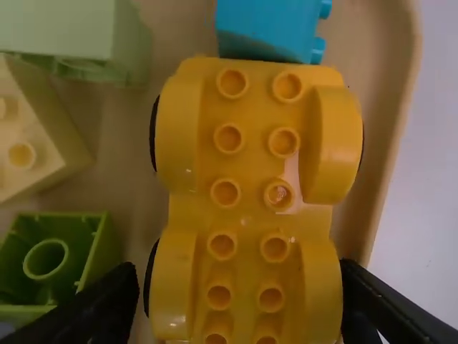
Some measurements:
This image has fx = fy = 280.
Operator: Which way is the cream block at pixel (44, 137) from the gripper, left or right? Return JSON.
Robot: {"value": "left"}
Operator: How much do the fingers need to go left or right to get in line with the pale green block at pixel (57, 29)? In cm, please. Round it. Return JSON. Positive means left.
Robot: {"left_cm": 5}
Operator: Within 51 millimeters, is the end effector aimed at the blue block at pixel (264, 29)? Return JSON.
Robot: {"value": false}
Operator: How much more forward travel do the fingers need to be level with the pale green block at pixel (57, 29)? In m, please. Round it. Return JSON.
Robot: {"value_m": 0.01}
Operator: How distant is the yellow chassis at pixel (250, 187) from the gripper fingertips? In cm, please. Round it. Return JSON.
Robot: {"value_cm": 4}
